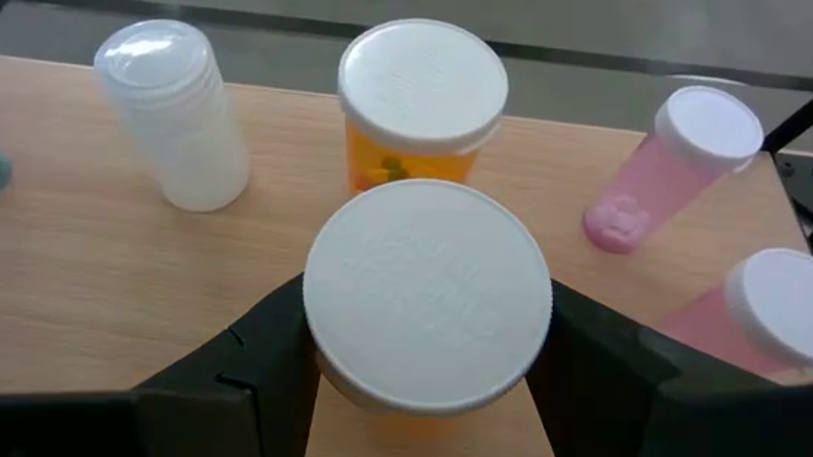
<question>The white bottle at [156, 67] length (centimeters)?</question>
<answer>6.4 cm</answer>
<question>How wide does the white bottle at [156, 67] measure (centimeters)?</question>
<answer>2.9 cm</answer>
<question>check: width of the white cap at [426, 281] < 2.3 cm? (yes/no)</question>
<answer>no</answer>
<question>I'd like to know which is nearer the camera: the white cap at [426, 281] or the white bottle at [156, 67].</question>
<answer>the white cap</answer>
